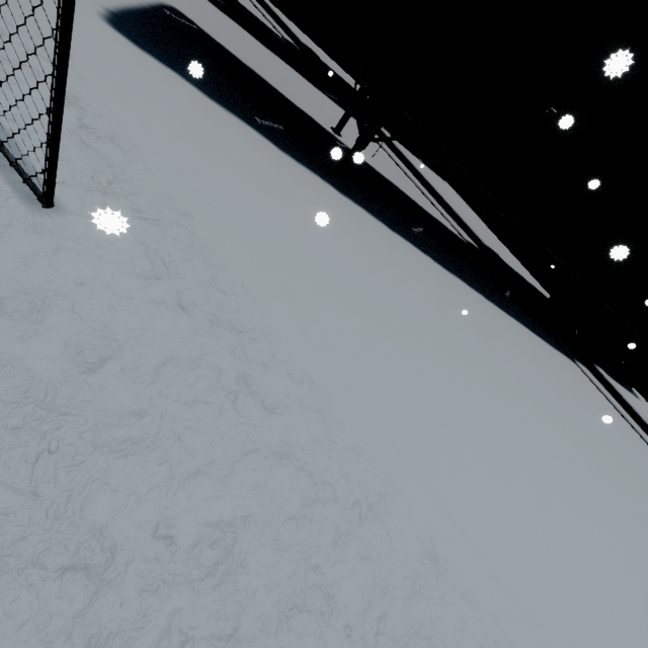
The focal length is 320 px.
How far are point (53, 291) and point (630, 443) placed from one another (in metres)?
10.7

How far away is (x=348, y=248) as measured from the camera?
440cm

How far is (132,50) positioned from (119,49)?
8.8 inches

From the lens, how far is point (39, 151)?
6.95 ft

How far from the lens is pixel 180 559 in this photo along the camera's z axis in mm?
1382

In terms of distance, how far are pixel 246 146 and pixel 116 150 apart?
2043 mm

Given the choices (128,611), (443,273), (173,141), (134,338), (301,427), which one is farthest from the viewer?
(443,273)

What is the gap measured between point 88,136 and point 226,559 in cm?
302

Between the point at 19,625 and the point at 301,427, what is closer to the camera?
the point at 19,625

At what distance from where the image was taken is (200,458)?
5.41 ft

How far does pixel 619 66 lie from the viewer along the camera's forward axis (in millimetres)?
1678

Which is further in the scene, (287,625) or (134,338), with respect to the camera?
(134,338)

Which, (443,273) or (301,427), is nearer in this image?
(301,427)

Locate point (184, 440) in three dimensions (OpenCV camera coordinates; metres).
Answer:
(-0.72, 0.60, 1.67)

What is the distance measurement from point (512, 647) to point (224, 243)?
12.4 ft

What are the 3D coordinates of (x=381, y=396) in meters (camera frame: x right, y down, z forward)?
(0.53, 0.67, 3.00)

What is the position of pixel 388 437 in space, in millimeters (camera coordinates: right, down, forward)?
(547, 970, 2758)

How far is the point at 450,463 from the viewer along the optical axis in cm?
305

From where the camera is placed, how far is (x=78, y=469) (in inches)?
52.9

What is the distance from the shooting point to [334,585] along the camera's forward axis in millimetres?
1692

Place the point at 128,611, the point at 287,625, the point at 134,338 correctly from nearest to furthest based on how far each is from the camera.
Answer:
the point at 128,611
the point at 287,625
the point at 134,338

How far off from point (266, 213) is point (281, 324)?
1546mm

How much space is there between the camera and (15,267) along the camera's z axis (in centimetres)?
165
